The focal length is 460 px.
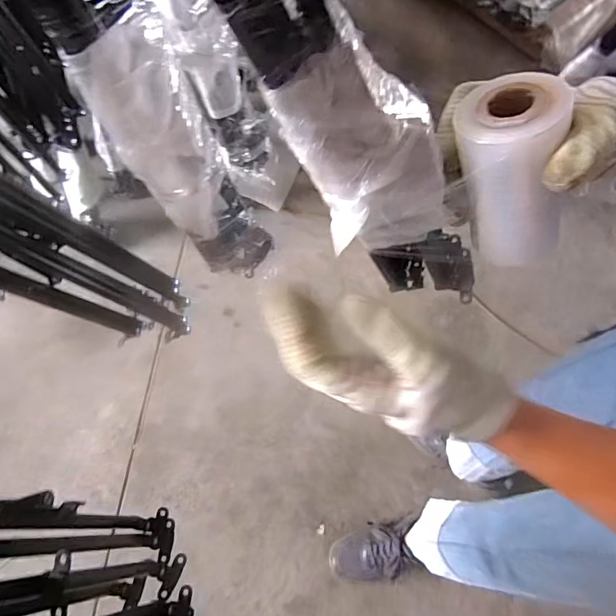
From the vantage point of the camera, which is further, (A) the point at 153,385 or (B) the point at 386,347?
(A) the point at 153,385

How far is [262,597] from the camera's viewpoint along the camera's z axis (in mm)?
912

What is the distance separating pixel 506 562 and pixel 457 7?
6.354 feet

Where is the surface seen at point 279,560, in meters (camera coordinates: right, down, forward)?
(-0.058, 0.516, 0.940)

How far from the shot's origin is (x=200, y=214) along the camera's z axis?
40.9 cm

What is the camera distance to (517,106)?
0.768ft

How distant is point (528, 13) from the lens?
60.30 inches

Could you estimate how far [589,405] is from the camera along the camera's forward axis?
57.2 cm

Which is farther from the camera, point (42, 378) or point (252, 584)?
point (42, 378)

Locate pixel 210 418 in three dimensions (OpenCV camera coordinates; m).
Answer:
(-0.220, 0.249, 1.036)

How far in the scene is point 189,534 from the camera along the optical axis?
943mm

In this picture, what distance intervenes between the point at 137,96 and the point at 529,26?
5.656 ft

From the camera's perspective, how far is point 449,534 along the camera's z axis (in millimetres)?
764

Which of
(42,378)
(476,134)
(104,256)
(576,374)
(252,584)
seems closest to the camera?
(476,134)

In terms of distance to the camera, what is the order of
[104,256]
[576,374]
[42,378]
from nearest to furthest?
1. [104,256]
2. [576,374]
3. [42,378]

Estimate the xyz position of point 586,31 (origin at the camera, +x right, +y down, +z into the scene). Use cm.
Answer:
(102.4, -101.5, 167.4)

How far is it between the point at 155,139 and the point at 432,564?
86.1 cm

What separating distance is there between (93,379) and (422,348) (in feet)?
3.199

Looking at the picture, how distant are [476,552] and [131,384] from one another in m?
0.778

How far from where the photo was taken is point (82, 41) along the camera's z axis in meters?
0.258

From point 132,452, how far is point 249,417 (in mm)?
262

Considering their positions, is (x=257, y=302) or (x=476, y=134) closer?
(x=476, y=134)

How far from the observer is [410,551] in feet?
2.886
